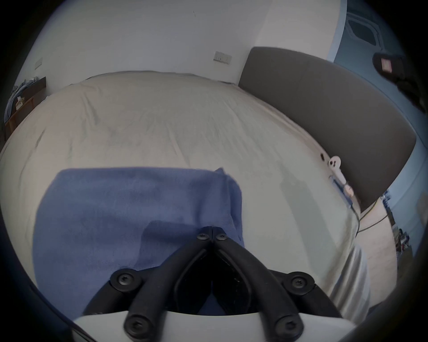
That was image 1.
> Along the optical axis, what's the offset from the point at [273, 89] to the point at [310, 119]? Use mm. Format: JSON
{"answer_mm": -202}
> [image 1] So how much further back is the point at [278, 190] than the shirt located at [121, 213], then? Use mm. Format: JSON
{"answer_mm": 109}
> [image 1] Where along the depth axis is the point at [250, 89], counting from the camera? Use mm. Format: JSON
{"answer_mm": 988}
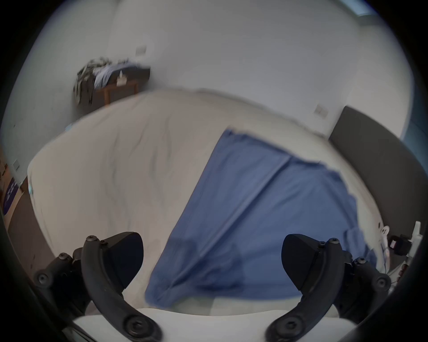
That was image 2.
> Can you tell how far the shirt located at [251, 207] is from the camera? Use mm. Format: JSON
{"answer_mm": 267}
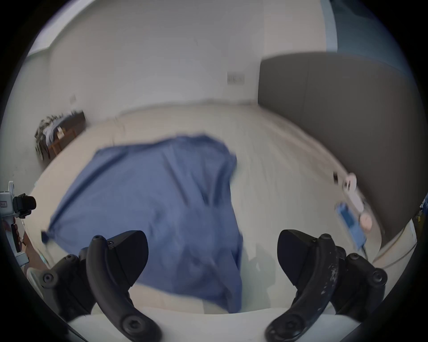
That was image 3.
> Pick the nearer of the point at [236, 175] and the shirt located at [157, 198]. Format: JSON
{"answer": "shirt located at [157, 198]"}
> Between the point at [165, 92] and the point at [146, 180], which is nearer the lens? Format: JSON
{"answer": "point at [146, 180]"}
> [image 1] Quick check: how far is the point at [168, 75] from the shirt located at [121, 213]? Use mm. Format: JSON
{"answer_mm": 1072}
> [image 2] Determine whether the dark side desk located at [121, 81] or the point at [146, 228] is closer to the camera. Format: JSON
{"answer": "point at [146, 228]"}
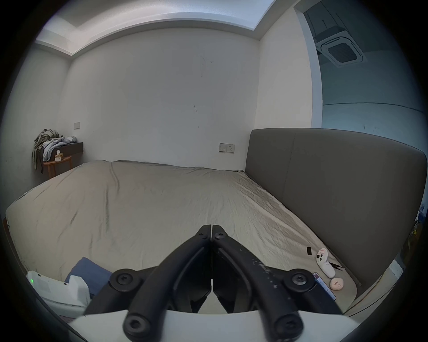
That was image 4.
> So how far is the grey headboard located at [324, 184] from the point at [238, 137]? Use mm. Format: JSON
{"answer_mm": 1067}
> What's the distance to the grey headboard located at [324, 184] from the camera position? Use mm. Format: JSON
{"answer_mm": 426}
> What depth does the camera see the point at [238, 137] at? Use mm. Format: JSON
{"answer_mm": 1370}
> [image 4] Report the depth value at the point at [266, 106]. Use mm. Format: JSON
{"answer_mm": 1079}
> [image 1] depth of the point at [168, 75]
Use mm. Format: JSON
{"answer_mm": 766}
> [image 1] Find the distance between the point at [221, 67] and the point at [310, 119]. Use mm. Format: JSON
{"answer_mm": 994}
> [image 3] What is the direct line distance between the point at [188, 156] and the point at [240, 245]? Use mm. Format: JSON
{"answer_mm": 295}
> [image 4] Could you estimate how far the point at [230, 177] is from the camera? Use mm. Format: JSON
{"answer_mm": 1222}
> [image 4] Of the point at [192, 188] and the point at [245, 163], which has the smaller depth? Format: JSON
{"answer": "point at [192, 188]"}
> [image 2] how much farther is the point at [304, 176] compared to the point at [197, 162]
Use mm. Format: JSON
{"answer_mm": 64}
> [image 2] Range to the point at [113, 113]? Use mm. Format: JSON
{"answer_mm": 503}
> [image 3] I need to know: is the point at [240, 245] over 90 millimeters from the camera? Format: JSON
{"answer": true}
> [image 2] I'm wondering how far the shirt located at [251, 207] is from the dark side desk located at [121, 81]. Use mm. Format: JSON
{"answer_mm": 1264}
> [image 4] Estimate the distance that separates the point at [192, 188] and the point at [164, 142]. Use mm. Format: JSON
{"answer_mm": 726}
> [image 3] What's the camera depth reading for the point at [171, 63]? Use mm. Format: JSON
{"answer_mm": 891}
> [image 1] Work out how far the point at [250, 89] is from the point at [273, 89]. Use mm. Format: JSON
{"answer_mm": 299}
